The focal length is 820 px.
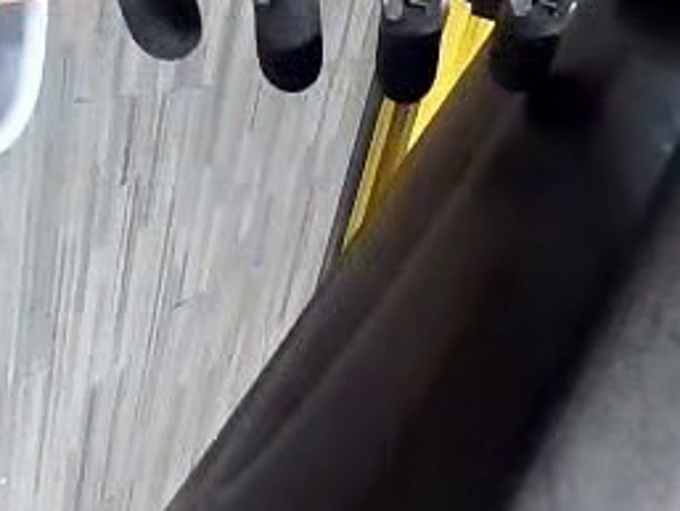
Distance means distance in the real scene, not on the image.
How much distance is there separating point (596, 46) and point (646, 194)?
3.9 cm

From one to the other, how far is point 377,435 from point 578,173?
0.05m

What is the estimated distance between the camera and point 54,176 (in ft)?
3.79

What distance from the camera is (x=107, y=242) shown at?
1311 mm

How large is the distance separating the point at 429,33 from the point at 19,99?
381 mm

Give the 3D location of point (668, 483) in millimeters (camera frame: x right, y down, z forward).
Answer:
(45, 31, 109)

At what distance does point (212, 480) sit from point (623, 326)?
0.07m

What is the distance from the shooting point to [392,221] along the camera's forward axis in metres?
0.15

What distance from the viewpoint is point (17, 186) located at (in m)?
1.10

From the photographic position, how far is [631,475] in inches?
4.20

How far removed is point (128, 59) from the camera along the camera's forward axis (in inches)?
46.38

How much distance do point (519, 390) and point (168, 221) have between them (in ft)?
4.45

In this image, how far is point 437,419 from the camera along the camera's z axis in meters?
0.11

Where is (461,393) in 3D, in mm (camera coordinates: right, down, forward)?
(17, 19, 114)

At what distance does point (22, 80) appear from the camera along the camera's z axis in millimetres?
486

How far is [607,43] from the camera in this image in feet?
0.48

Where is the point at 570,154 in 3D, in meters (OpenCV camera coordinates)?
(0.038, -0.016, 0.132)
